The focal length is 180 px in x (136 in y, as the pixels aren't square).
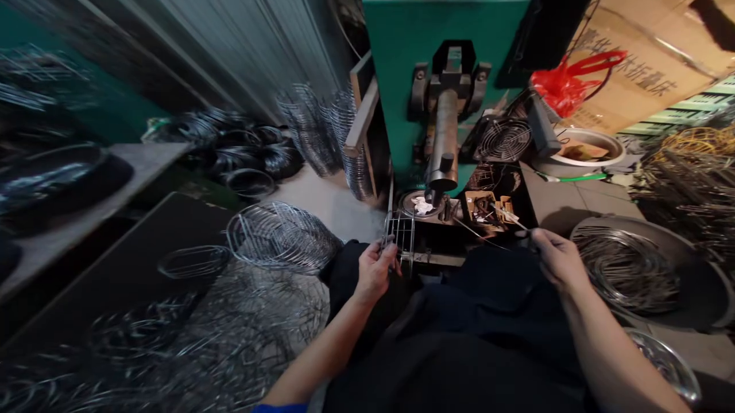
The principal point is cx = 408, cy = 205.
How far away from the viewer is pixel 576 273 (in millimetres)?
282

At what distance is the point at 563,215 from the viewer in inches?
27.62

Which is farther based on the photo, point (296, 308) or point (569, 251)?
point (296, 308)

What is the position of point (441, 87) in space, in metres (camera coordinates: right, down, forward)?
(0.069, -0.326, 0.374)

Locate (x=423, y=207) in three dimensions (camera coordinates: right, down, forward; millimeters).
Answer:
(76, 7, 845)

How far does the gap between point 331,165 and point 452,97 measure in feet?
3.438

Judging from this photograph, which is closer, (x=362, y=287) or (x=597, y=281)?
(x=362, y=287)

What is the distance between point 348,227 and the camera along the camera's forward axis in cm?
102.4

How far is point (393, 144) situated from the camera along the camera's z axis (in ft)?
2.106

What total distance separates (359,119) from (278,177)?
3.829 ft

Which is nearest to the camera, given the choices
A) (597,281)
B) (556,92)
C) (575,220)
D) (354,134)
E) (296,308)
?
(354,134)

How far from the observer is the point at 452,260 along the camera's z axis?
0.819 m

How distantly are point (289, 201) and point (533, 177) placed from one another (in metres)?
1.388

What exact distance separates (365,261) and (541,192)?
0.816 metres

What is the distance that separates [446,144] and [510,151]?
360mm

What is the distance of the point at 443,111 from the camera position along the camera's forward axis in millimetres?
333

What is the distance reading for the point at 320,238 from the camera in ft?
1.682

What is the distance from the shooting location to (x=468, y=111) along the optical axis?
42.4 cm

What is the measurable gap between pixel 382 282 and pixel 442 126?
37.1cm

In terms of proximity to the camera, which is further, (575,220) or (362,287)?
(575,220)

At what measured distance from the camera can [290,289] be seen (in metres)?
0.877

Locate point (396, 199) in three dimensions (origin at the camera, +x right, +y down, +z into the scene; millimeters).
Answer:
(-59, -43, 959)

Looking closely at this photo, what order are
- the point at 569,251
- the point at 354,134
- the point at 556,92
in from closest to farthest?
1. the point at 569,251
2. the point at 354,134
3. the point at 556,92
